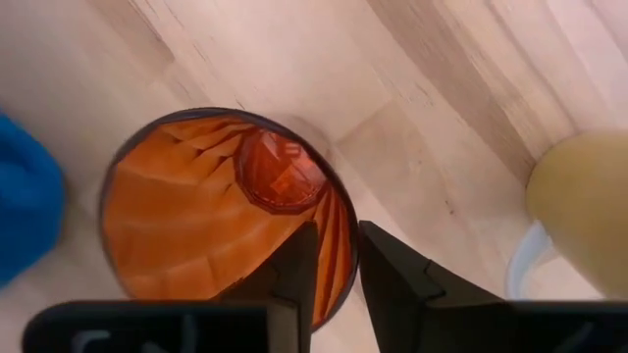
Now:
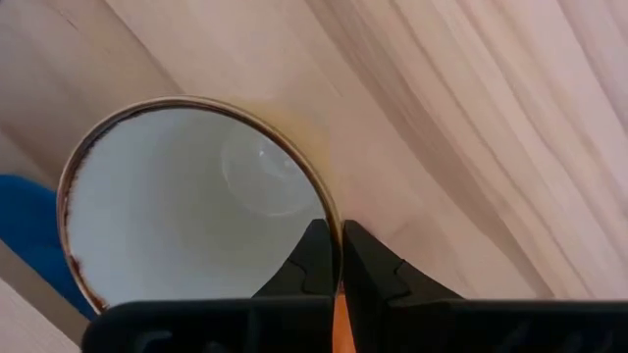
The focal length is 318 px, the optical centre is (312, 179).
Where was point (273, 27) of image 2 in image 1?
out of view
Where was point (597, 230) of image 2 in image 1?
out of view
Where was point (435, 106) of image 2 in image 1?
out of view
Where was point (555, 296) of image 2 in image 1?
[582, 239]
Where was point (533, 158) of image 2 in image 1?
[548, 20]
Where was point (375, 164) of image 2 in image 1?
[315, 34]
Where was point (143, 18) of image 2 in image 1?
out of view
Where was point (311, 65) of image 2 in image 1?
out of view
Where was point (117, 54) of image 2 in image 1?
out of view
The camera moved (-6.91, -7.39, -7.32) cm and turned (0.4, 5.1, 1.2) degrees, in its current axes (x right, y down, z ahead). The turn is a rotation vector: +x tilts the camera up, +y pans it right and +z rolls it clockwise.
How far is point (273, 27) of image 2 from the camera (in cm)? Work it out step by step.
In image 1: out of view, so can't triangulate
Depth by eye ≈ 23.8 cm
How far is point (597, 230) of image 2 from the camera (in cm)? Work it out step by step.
In image 1: out of view, so can't triangulate
Depth by eye ≈ 28.1 cm
